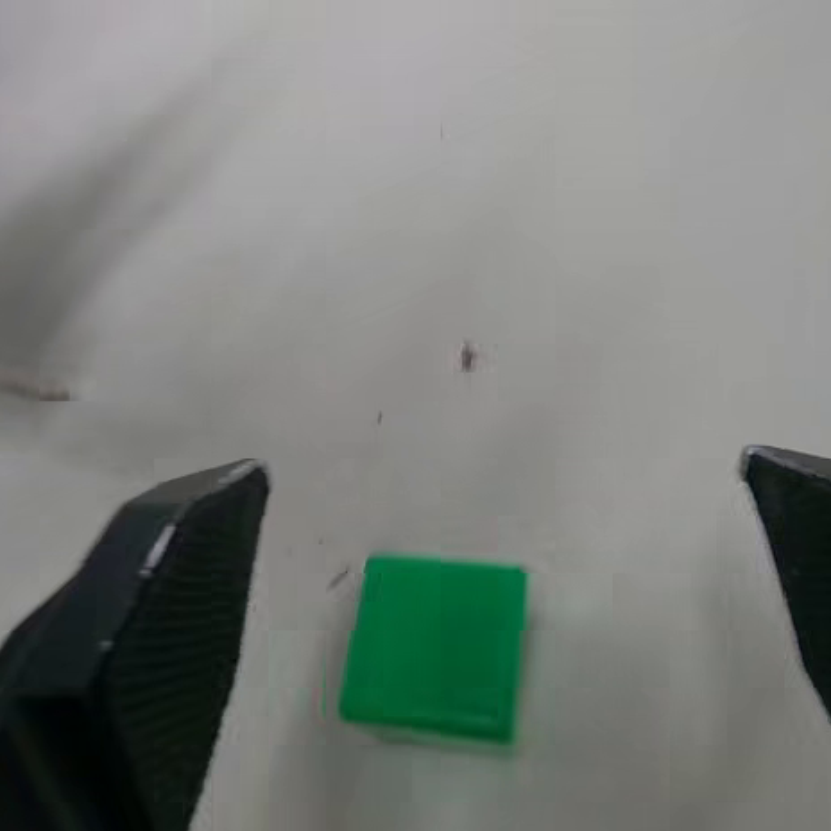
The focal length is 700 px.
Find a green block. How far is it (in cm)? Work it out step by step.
Location: (436, 647)
Edge pixels: (426, 738), (441, 557)
Apparent size = √((441 − 426)² + (738 − 557)²) = 182 px
Physical size ≈ 2.9 cm
Depth = focal length × physical size / apparent size = 700 × 2.9 / 182 = 11.2 cm
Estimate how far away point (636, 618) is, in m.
0.129
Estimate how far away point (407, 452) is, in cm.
16.1
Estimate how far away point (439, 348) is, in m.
0.176
